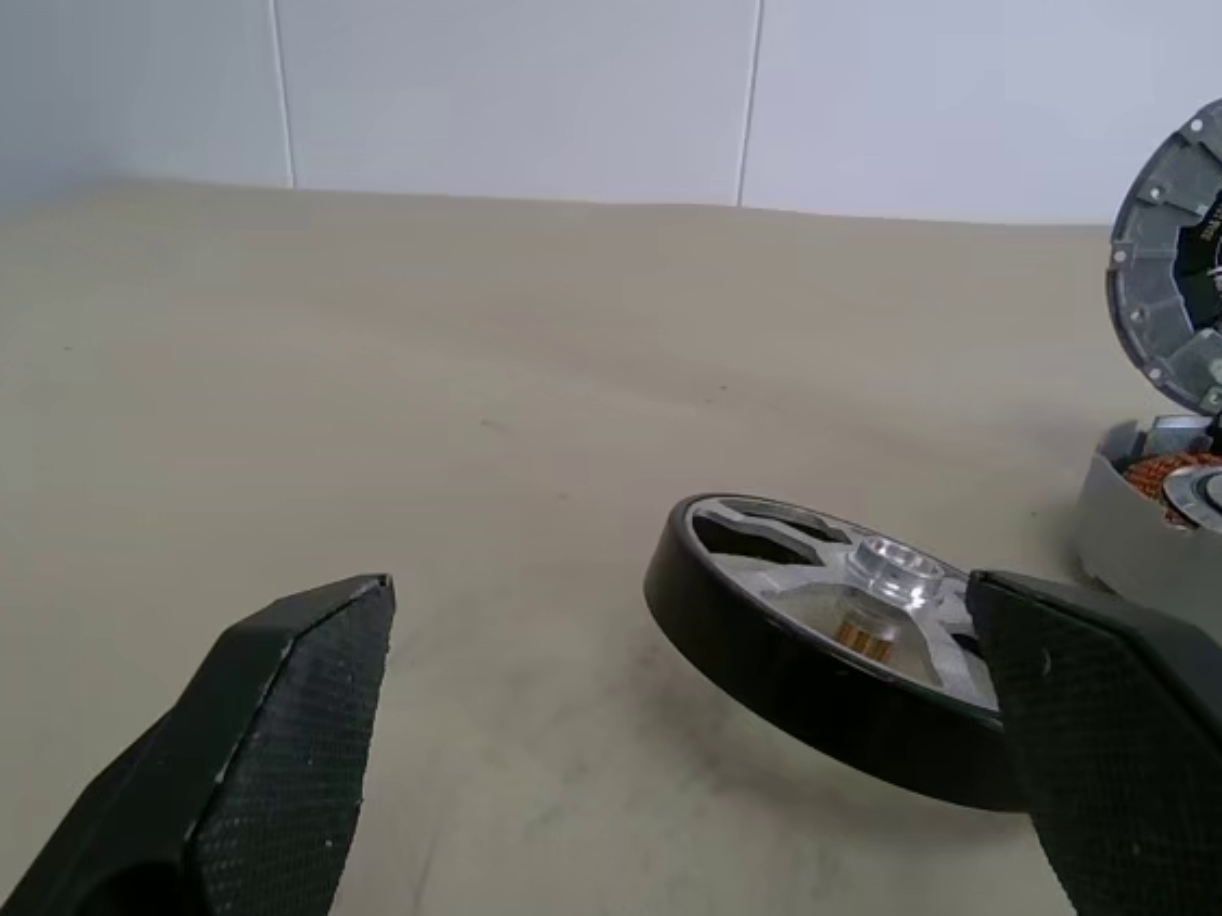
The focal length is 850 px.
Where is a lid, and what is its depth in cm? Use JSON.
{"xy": [1199, 229], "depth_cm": 21.5}
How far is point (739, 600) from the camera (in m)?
0.124
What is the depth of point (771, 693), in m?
0.120
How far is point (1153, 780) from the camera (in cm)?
6.8
